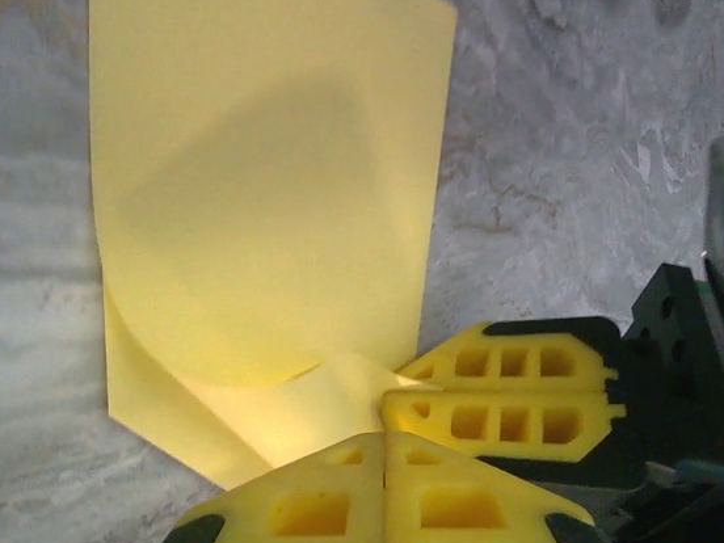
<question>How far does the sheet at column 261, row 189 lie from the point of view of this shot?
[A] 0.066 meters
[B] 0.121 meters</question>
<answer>[B]</answer>
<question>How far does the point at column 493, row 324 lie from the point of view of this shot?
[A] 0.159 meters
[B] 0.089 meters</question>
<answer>[A]</answer>
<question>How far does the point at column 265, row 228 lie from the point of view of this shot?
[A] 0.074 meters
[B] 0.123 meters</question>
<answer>[B]</answer>
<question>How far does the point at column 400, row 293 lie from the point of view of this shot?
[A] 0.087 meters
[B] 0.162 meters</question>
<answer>[B]</answer>
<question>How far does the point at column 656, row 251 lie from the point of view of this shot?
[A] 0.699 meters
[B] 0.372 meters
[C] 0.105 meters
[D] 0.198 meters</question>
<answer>[B]</answer>
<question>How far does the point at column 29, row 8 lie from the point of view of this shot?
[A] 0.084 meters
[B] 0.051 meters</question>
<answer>[A]</answer>
